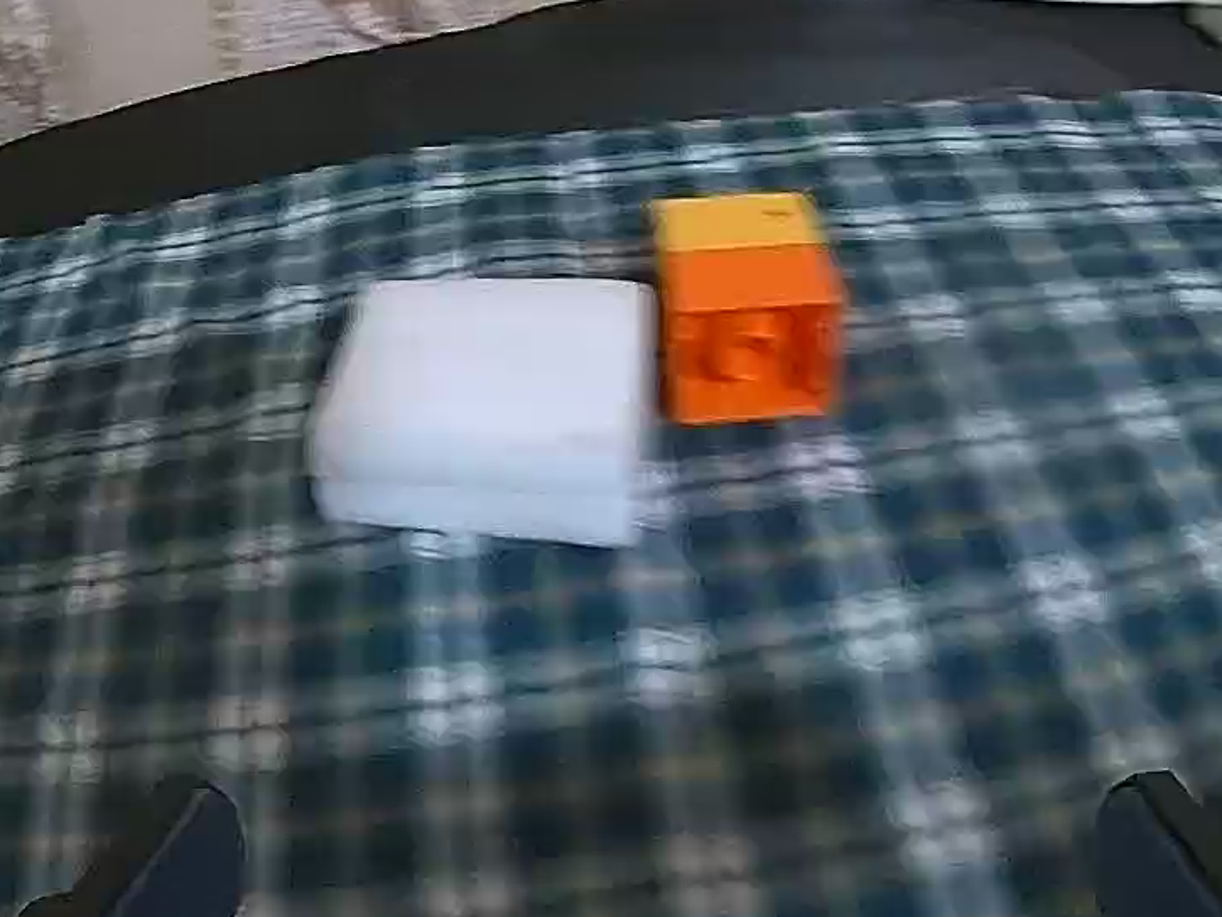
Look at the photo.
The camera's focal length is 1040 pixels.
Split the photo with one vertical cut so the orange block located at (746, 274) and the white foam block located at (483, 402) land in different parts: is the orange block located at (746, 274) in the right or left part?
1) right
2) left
1) right
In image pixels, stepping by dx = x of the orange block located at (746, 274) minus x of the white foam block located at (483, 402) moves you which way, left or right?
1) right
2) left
1) right
